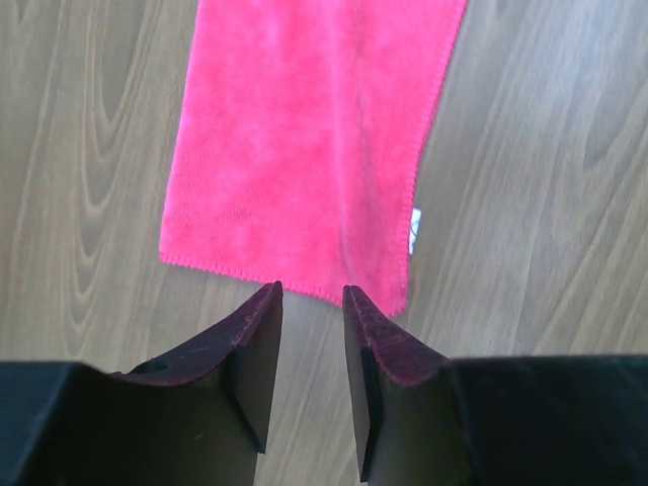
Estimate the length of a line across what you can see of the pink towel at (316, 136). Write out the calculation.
Real size ≈ 14.3 cm
Opposite edges: (183, 111), (419, 156)
Size in the image = sqrt((419 - 183)^2 + (156 - 111)^2) = 240 px
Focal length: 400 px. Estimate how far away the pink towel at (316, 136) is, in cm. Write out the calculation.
Distance = focal length * real size / size in the image = 400 * 14.3 / 240 = 23.8 cm
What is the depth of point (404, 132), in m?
0.22
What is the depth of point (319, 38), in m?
0.22
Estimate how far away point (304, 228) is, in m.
0.23
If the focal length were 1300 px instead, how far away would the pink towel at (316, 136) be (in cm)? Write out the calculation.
Distance = focal length * real size / size in the image = 1300 * 14.3 / 240 = 77.5 cm
